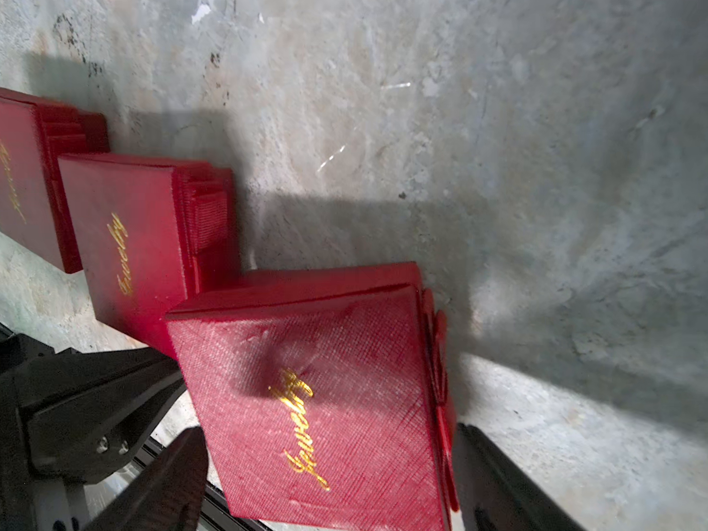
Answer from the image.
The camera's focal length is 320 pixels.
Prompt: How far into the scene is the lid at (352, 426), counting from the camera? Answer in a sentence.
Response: The camera is separated from the lid at (352, 426) by 0.107 meters.

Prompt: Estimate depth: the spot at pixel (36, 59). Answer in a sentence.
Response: The spot at pixel (36, 59) appears at a camera distance of 0.180 meters.

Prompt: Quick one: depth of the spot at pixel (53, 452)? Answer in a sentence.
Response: The spot at pixel (53, 452) has a depth from the camera of 0.124 meters.

